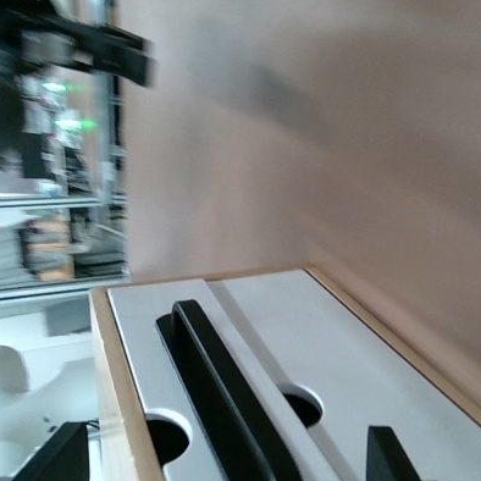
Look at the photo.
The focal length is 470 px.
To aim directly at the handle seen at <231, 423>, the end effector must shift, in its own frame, down.
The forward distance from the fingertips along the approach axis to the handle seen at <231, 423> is 7 cm.
